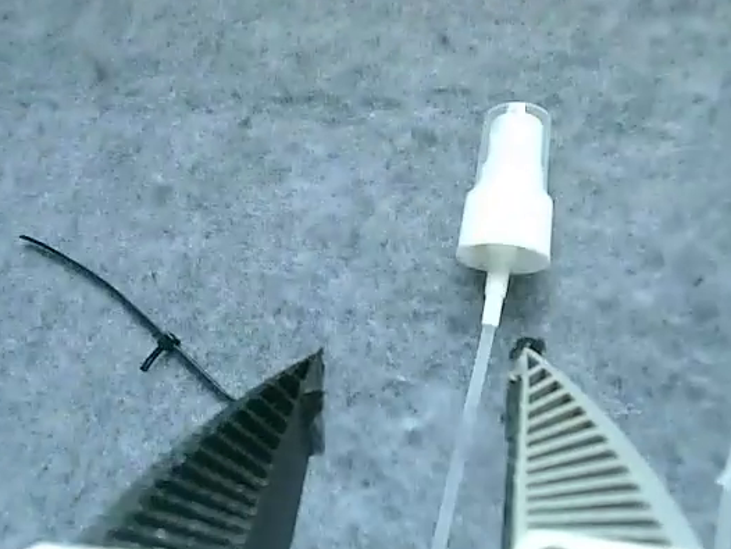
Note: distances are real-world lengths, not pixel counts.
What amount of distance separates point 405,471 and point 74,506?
3.99 inches

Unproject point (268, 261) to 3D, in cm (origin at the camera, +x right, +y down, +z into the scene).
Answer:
(-2.9, -0.4, 18.9)

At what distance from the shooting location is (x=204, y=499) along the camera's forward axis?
3.63 inches

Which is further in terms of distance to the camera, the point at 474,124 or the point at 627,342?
the point at 474,124

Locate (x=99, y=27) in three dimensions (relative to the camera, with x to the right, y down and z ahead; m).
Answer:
(-0.103, -0.095, 0.241)

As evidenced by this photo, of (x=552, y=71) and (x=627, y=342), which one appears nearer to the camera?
(x=627, y=342)

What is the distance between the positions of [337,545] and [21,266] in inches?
5.75

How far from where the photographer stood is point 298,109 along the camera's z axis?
20.3cm

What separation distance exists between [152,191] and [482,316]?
0.12 meters

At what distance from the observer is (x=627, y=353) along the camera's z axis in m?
0.15

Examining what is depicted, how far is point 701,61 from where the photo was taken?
169mm

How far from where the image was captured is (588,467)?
3.76 inches

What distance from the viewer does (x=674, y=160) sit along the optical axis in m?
0.16

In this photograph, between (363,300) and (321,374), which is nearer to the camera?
(321,374)

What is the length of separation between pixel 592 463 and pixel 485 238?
0.215 feet

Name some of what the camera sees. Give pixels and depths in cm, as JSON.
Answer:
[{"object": "grey bench", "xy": [181, 85], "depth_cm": 22.0}]

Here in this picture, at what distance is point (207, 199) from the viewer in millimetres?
203

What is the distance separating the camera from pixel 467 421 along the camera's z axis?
0.16m
